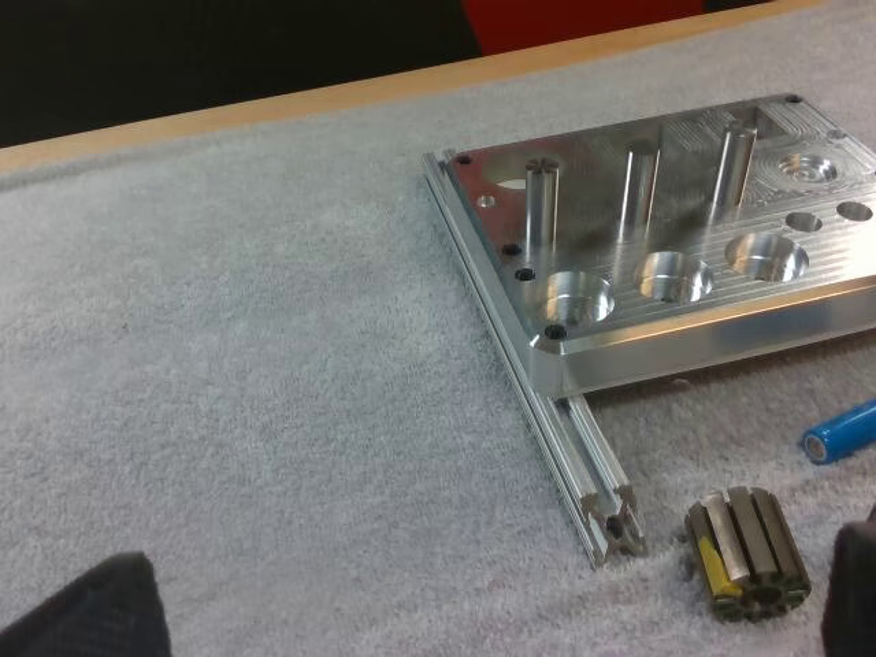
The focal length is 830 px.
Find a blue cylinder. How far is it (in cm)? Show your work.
Pixel: (842, 431)
Opposite edges: (835, 417), (853, 453)
Span in pixels = √((853 − 835)² + (453 − 417)²) = 40 px
True span ≈ 1.8 cm
Depth = focal length × true span ÷ span in pixels = 830 × 1.8 ÷ 40 = 37.4 cm
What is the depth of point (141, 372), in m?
0.445
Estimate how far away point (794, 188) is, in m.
0.453
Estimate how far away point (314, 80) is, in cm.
98.1
